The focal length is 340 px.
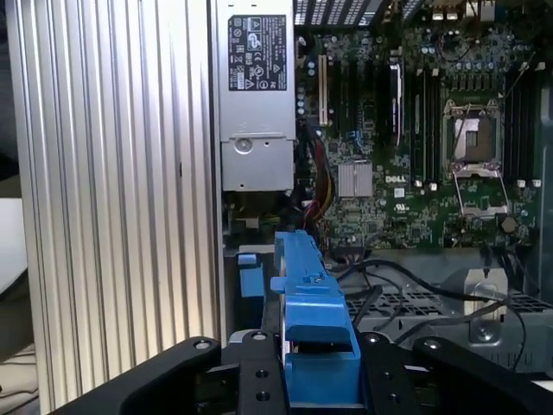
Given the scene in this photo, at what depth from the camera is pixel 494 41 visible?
1.445 ft

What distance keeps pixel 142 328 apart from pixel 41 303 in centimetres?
15.2

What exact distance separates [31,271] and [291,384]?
53.4 cm

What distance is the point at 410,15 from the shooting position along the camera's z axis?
0.41 metres

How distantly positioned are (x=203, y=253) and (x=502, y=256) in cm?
42.1

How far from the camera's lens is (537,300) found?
1.432 feet

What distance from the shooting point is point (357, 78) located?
44.5 cm

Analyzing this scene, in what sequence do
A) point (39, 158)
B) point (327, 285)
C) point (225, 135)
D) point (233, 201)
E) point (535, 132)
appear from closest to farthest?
point (327, 285)
point (225, 135)
point (233, 201)
point (535, 132)
point (39, 158)

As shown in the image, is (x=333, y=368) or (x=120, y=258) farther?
(x=120, y=258)

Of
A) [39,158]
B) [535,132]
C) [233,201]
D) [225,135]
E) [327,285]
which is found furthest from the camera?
[39,158]

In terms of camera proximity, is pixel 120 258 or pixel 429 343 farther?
pixel 120 258

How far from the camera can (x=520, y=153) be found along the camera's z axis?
449 millimetres

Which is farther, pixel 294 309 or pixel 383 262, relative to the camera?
pixel 383 262

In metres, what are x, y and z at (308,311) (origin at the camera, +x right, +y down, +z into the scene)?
(0.011, 0.032, 0.112)

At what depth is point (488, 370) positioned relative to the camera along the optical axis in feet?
0.32

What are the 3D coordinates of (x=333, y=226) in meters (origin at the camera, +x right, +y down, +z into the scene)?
(0.078, 0.018, 0.461)

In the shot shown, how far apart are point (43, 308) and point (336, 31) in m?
0.57

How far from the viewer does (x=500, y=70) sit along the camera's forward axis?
0.44 m

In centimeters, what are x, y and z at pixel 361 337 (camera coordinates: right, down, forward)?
(2.9, 4.3, 11.7)

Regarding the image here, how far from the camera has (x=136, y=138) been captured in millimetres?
479

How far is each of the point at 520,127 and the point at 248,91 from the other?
0.38m

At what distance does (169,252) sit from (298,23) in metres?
0.35

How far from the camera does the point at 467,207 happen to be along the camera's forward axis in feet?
1.50
